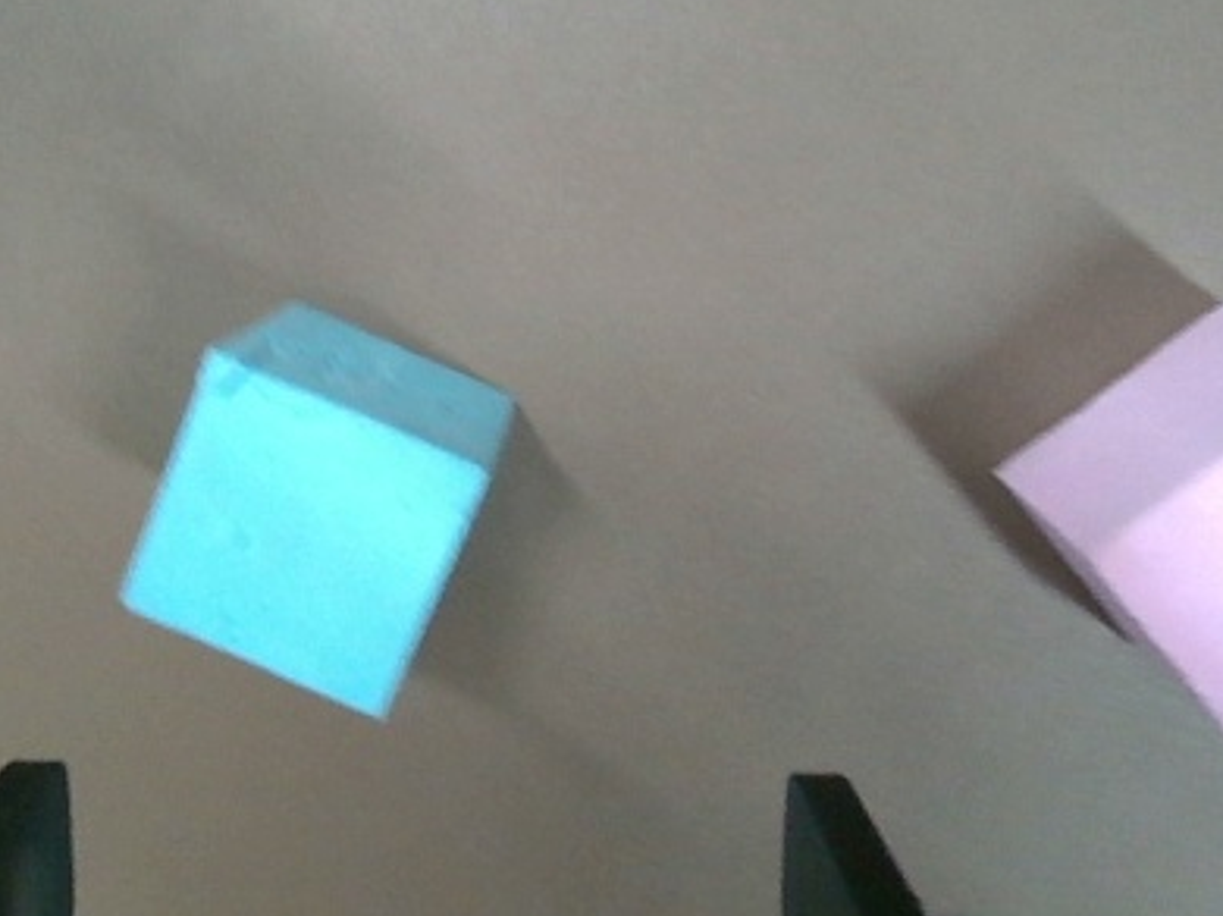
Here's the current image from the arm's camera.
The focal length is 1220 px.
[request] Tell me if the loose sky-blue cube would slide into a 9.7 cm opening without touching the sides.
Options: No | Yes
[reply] Yes
